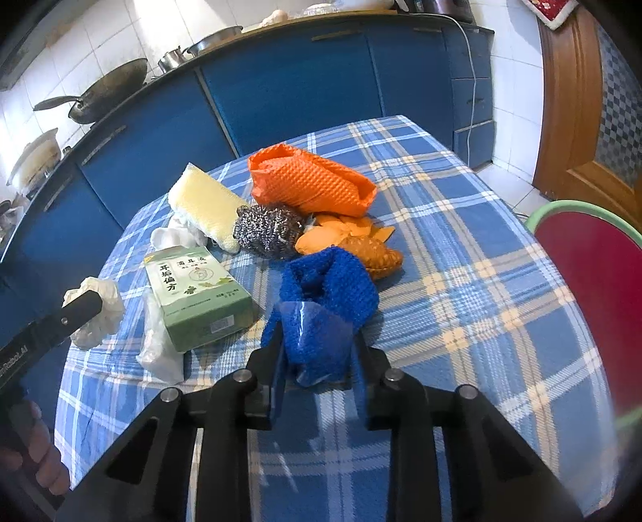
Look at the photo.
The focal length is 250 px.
Q1. how much farther is pixel (341, 226) compared to pixel (297, 322)
Report lengths in m. Round it. Answer in JSON.
A1. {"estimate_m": 0.06}

Q2. am i right that pixel (510, 384) is further from camera than the green carton at (199, 295)
Answer in JSON.
A2. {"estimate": false}

Q3. How far do you reckon pixel (341, 226) is from pixel (350, 357)? Report lengths in m. Round it. Answer in JSON.
A3. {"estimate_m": 0.09}

